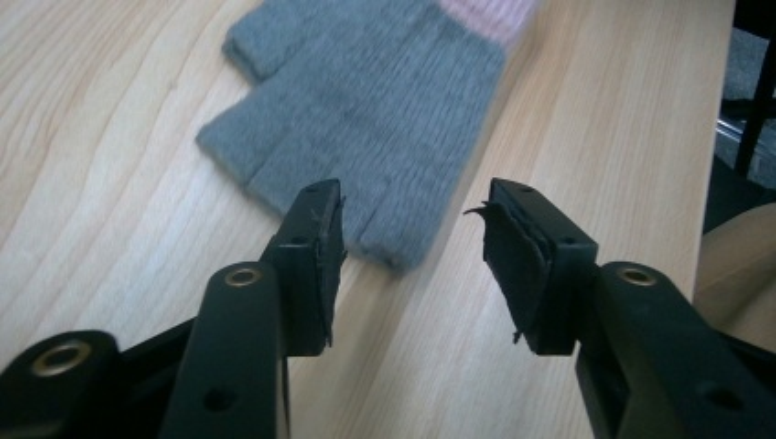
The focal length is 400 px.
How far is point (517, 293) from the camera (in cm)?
9.2
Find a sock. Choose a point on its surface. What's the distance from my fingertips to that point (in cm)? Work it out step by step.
Where the fingertips would meet: at (423, 226), depth ≈ 11.2 cm
Sock: at (365, 114), depth ≈ 15.9 cm
Ahead = object depth − fingertip depth = 15.9 − 11.2 = 4.7 cm
Right of the fingertips ≈ -1.9 cm
Down from the fingertips ≈ -4.4 cm
Total distance = √(ahead² + right² + down²) = √(4.7² + (-1.9)² + (-4.4)²) = 6.7 cm
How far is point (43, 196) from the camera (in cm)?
14.1
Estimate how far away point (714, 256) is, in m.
0.218
